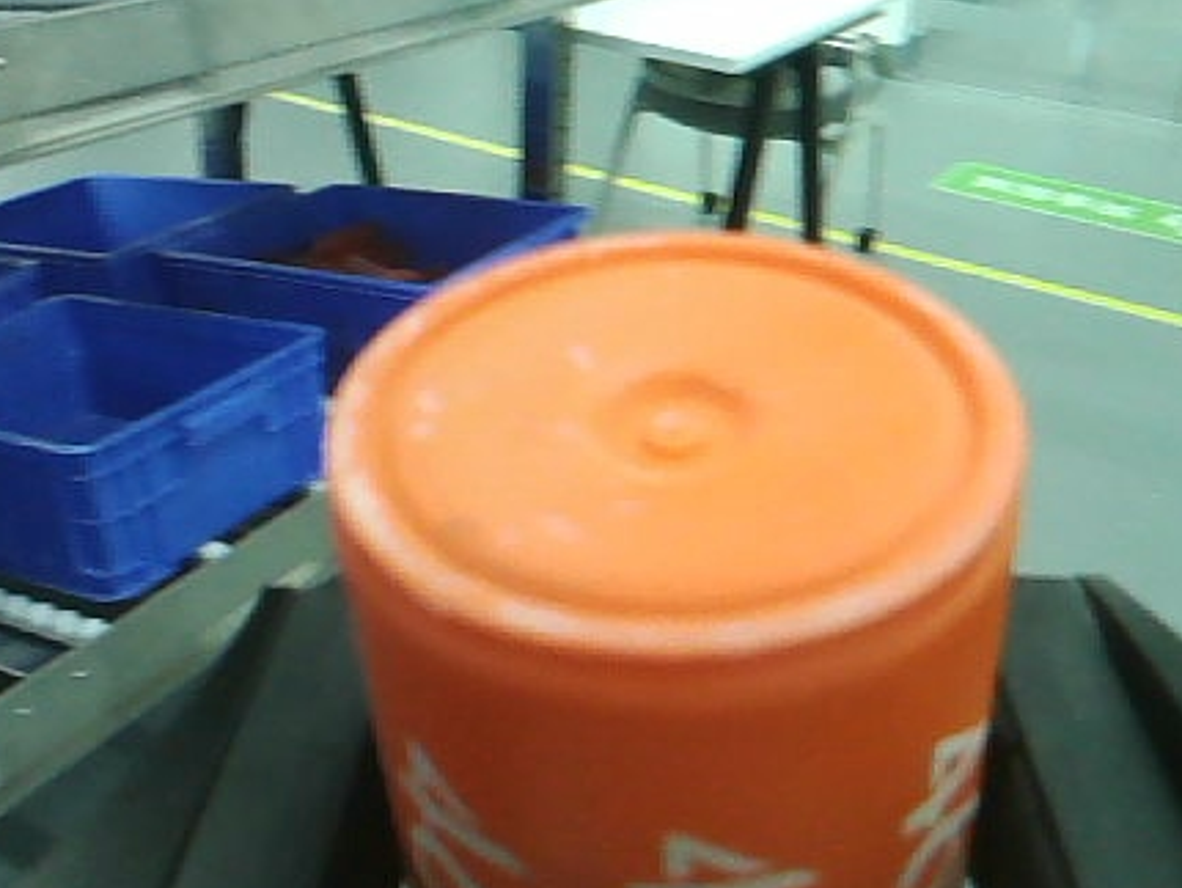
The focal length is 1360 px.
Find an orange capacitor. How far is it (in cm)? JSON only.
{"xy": [674, 595], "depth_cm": 7.5}
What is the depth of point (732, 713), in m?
0.074
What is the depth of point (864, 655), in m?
0.075
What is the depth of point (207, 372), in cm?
146.0
